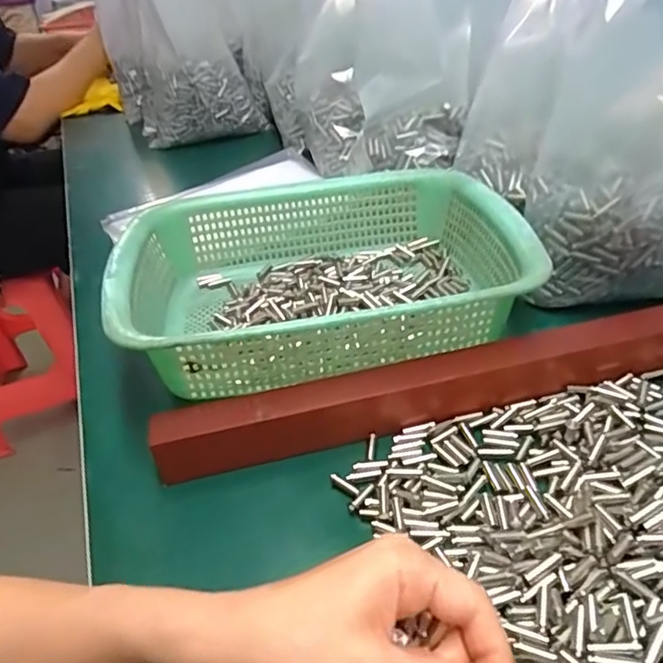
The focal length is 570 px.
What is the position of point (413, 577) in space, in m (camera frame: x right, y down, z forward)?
(0.032, 0.096, 0.220)

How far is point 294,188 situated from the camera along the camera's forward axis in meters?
0.516

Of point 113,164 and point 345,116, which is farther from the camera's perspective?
point 113,164

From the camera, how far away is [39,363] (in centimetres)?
174.2

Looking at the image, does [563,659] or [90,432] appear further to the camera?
[90,432]

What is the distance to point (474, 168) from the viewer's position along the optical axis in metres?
0.505

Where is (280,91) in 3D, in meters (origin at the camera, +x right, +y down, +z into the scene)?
(-0.070, -0.329, 0.783)

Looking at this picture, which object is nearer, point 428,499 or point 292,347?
point 428,499

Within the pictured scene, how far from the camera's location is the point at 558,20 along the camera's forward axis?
415 millimetres

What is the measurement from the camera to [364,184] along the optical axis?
522 millimetres

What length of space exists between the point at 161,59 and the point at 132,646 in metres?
0.923

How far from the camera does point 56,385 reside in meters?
1.395

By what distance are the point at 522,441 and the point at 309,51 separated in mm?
544

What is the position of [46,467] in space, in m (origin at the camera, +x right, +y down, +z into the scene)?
(-0.724, 0.345, 1.440)

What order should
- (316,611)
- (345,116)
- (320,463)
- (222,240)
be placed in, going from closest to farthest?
(316,611)
(320,463)
(222,240)
(345,116)

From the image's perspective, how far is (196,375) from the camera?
37.1cm

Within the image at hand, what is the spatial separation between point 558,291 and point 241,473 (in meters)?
0.272

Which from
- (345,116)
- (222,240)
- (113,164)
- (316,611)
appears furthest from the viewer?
(113,164)

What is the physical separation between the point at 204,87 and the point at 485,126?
0.451 meters

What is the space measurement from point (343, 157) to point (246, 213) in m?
0.209

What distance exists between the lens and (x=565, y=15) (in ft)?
1.342

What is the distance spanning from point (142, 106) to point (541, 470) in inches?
34.48

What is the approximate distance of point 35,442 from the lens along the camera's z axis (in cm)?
142.0
